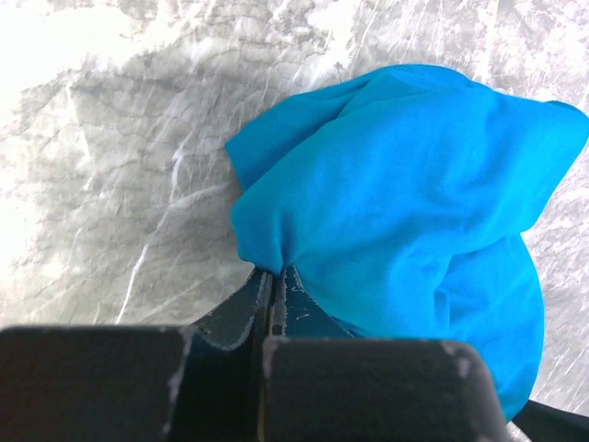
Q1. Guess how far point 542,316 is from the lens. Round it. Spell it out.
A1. ten inches

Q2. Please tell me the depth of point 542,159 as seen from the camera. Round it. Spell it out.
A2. seven inches

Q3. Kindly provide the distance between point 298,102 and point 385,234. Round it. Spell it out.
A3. three inches

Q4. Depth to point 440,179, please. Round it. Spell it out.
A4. seven inches

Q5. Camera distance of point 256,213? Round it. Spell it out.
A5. six inches

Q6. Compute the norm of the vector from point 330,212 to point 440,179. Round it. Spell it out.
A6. two inches

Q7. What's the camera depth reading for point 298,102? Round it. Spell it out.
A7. seven inches

